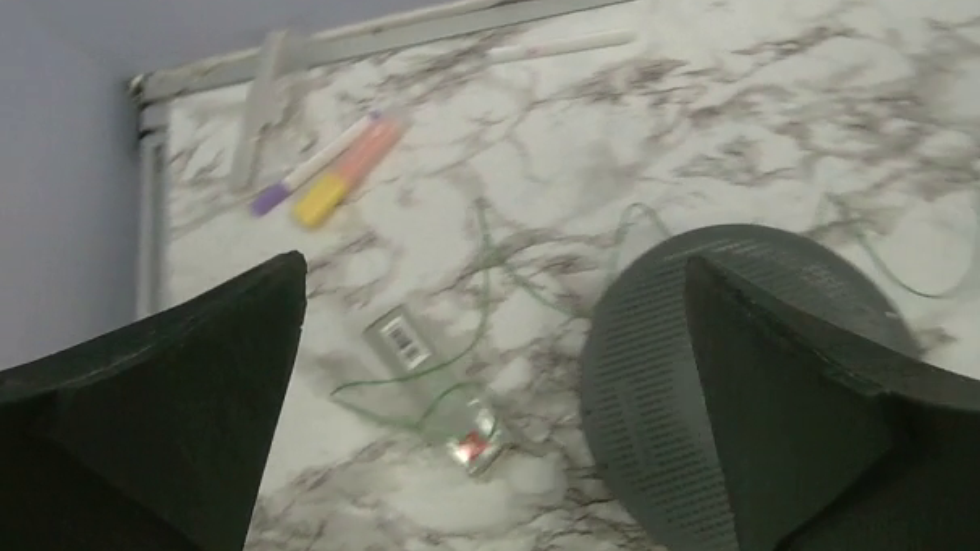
### How far ahead of the fingertips, in the direction they point, is the black perforated spool at (644, 417)? No need to be exact.
About 5 centimeters.

